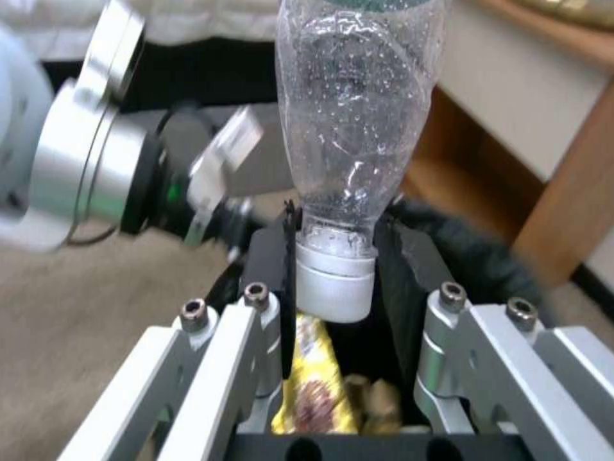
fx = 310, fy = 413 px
In the comparison between point (34, 27) and point (469, 52), the closer to the camera is point (34, 27).
From the look of it, point (58, 305) is 61.8cm from the camera.
The camera is separated from point (271, 170) by 83.8cm.
The distance from the camera to point (216, 94) is 72.3cm.
Looking through the camera, point (1, 269) is about 64.8cm away.
The segment joining point (1, 269) and point (501, 29) has a length of 106.4cm.
Taking depth into account, point (58, 305) and point (271, 170) are 51.3cm apart.
A straight line from point (34, 27) to point (469, 52) would be 80.4cm long.
